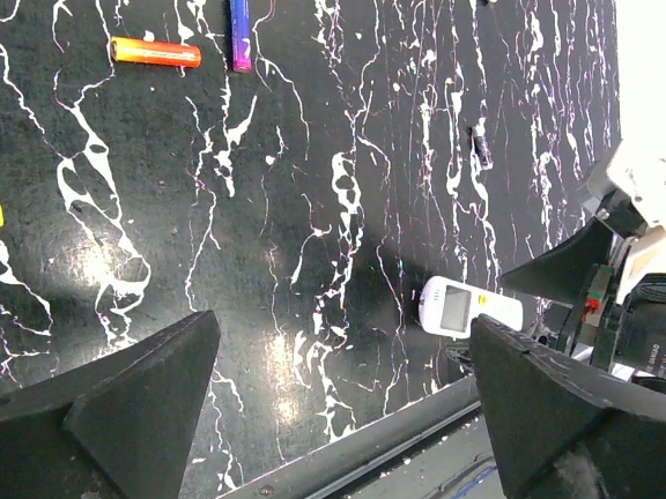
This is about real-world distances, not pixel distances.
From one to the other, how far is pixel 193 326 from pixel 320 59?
0.240 m

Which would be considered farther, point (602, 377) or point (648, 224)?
point (648, 224)

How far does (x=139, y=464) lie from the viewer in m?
0.094

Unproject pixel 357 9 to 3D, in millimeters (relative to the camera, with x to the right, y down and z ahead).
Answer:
(18, -176, 332)

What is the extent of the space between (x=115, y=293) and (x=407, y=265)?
219mm

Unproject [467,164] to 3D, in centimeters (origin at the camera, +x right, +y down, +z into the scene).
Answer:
(12.6, -7.9, 41.8)

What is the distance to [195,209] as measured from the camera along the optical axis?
0.831 ft

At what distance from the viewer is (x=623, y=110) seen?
68.6 cm

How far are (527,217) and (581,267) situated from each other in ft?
0.568

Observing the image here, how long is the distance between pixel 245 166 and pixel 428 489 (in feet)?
1.010

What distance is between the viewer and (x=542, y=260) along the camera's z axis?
1.136 feet

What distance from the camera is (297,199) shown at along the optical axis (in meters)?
0.297

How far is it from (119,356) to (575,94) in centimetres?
63.4

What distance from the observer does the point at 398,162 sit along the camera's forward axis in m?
0.358

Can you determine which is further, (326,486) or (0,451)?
(326,486)

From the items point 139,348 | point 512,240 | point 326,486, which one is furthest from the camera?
point 512,240

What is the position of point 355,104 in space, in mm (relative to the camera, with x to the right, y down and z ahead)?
(17, -105, 330)

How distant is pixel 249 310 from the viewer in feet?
0.898

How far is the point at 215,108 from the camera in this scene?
0.262 metres

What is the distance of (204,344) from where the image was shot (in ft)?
0.441

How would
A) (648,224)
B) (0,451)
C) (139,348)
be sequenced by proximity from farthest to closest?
(648,224) > (139,348) > (0,451)

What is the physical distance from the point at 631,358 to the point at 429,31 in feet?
0.972
